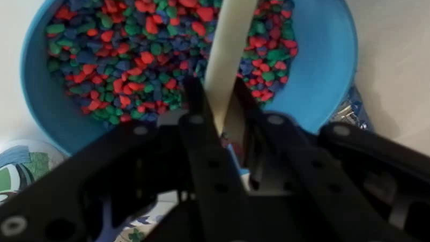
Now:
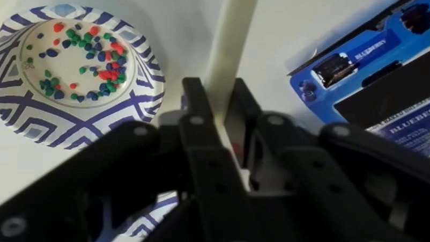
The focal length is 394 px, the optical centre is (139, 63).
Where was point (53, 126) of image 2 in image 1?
out of view
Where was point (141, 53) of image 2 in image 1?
hidden
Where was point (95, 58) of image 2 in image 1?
hidden
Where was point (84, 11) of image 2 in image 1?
hidden
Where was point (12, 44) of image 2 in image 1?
hidden
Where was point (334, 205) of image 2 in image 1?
on the gripper
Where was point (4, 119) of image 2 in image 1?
out of view
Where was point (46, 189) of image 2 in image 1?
on the gripper
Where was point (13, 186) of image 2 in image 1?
out of view
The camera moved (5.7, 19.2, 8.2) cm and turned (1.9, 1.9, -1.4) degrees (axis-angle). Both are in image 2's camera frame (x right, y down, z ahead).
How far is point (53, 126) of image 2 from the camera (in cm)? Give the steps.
Match in image 1: out of view, so can't triangulate
Depth: about 35.8 cm
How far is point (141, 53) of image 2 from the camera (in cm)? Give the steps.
Match in image 1: hidden, so can't triangulate
Depth: about 29.5 cm
